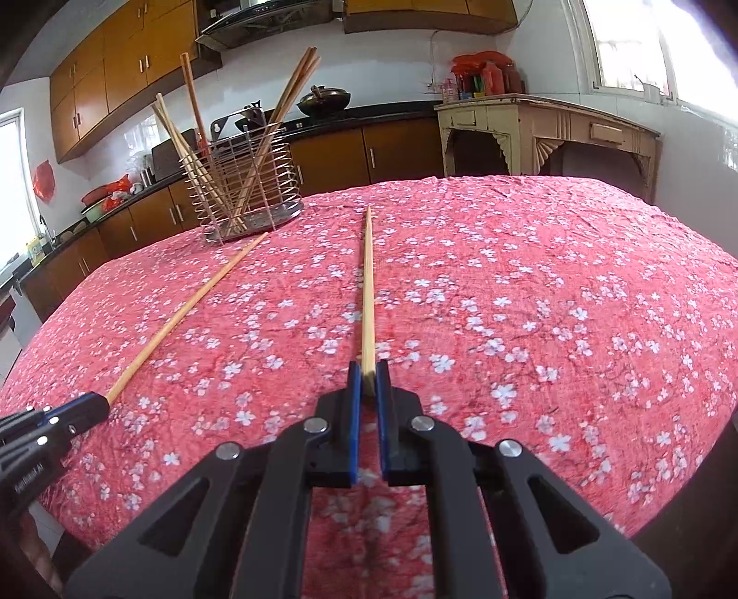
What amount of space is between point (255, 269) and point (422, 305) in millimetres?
157

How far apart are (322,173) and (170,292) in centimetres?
123.6

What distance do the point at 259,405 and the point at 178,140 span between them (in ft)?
1.200

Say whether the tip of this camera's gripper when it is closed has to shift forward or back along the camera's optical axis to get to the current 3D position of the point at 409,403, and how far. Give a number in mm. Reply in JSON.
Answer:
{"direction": "back", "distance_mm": 39}

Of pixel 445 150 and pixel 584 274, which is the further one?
pixel 445 150

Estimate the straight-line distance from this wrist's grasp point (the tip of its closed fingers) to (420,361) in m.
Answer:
0.025

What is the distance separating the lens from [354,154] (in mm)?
1264

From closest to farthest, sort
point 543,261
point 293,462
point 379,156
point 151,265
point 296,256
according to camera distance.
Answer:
point 293,462 < point 543,261 < point 296,256 < point 151,265 < point 379,156

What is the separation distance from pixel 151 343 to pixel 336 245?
18.0 centimetres

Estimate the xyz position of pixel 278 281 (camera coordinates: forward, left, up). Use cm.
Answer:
(21.6, 7.0, 1.5)

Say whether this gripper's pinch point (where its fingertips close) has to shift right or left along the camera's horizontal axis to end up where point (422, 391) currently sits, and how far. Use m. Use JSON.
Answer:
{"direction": "right", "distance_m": 0.023}

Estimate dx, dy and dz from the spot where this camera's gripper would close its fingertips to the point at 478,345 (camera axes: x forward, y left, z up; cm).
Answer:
(0.5, -5.5, 1.4)

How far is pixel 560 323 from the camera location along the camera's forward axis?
0.135m

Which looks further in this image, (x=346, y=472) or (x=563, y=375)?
(x=563, y=375)

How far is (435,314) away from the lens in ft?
0.515

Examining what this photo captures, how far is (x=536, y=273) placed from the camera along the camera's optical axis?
0.176 m

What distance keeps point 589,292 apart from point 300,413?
19.0cm

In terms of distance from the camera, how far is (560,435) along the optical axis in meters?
0.086

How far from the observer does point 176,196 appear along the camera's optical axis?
4.051ft

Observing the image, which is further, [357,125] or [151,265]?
[357,125]

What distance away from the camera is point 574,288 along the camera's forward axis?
0.155 metres

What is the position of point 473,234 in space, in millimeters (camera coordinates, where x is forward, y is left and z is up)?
(236, -94, 59)

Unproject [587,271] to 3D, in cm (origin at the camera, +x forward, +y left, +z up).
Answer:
(16.7, -16.7, 2.2)

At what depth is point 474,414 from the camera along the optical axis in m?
0.105

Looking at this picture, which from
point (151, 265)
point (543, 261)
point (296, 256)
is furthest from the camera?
point (151, 265)

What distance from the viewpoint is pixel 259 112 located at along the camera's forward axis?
11.66 inches

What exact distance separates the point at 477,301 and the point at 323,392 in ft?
0.335
